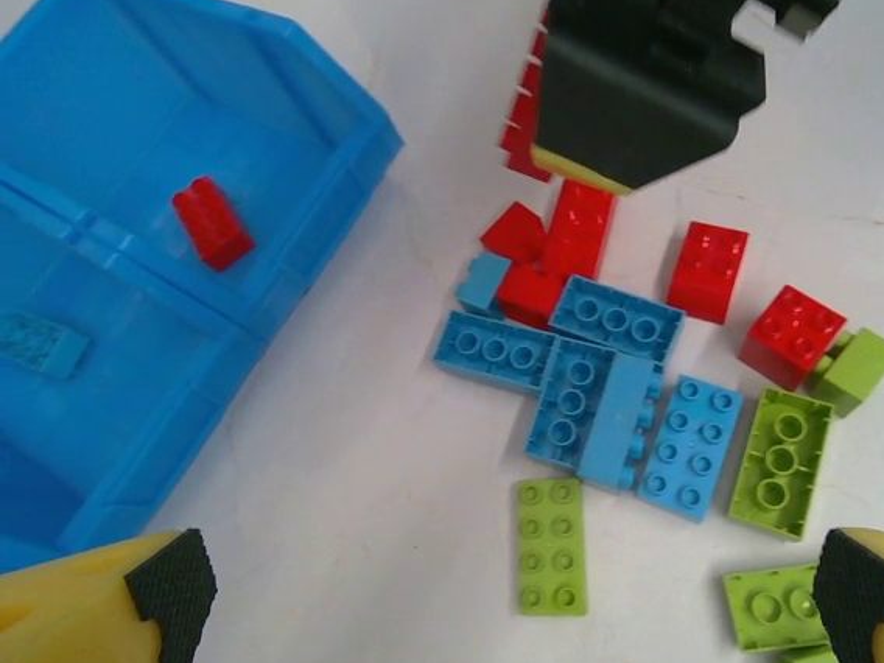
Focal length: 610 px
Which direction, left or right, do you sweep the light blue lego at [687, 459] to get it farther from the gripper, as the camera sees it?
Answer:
Right
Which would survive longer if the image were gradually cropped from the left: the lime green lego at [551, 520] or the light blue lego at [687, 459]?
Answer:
The light blue lego
